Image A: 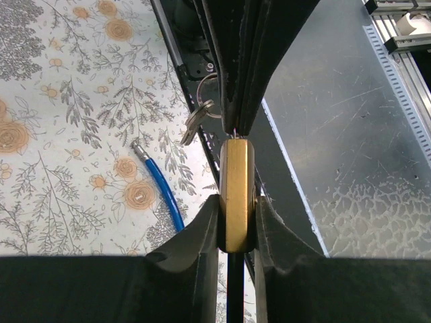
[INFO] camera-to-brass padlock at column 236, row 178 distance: 115 millimetres.
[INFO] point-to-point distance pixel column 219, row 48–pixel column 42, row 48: 416 millimetres.
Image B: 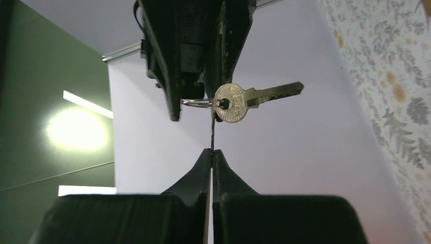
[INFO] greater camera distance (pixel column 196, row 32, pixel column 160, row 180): Pixel column 160, row 180.
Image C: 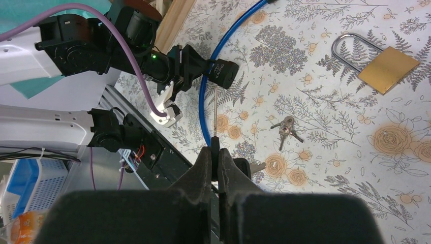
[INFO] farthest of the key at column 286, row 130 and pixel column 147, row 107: Pixel column 147, row 107.
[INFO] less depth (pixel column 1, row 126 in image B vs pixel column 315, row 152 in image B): Pixel column 315, row 152 in image B.
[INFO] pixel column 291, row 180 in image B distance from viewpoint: 684 millimetres.
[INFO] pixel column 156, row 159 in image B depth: 834 millimetres.
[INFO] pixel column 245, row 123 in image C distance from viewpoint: 437 millimetres.
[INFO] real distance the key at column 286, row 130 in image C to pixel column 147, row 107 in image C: 407 millimetres.
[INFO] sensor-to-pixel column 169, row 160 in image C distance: 535 millimetres.
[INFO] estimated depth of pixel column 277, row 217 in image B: 32 millimetres.
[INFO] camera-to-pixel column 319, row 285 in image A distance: 32 millimetres.
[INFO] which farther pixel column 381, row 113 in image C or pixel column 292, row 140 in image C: Pixel column 292, row 140 in image C.
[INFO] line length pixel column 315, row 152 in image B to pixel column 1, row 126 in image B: 1946 millimetres.
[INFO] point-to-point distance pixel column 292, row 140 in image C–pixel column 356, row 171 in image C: 103 millimetres.
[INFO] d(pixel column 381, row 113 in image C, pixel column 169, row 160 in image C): 431 millimetres.
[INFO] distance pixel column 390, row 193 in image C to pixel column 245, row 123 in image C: 247 millimetres.
